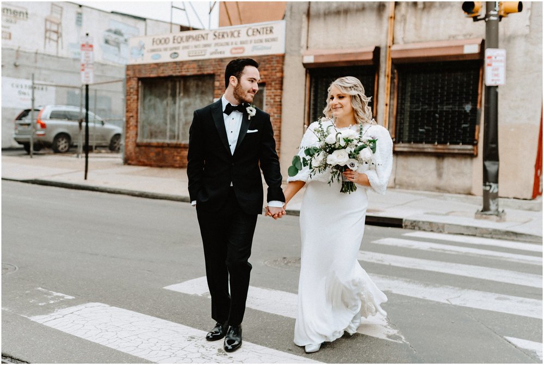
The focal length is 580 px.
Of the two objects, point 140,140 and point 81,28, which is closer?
point 140,140

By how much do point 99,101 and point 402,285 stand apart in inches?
935

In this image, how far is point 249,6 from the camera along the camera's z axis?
739 inches

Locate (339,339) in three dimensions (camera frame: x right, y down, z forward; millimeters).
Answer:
(508, 1182, 4414)

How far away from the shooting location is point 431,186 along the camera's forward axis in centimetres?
1412

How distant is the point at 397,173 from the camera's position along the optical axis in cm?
1460

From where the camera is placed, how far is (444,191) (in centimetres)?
1391

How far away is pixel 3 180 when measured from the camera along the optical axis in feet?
51.9

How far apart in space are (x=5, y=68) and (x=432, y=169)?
744 inches

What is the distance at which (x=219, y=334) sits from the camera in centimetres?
434

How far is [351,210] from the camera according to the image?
4258 mm

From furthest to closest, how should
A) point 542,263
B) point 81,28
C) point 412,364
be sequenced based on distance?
point 81,28 → point 542,263 → point 412,364

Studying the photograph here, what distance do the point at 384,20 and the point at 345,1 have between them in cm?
120

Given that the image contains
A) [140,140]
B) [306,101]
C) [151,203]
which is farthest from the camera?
[140,140]

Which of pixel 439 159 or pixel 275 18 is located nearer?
pixel 439 159

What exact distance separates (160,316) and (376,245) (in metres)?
4.39

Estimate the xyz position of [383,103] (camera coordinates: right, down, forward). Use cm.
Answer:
(277, -197, 1454)

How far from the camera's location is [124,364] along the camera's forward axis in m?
3.87

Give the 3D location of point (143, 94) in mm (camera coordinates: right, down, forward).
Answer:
(-4312, -2957, 19656)

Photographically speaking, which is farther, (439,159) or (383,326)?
(439,159)

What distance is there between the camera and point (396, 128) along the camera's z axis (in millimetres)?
14500

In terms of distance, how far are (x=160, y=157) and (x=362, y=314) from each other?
1531 centimetres

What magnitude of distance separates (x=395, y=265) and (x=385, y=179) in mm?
3191
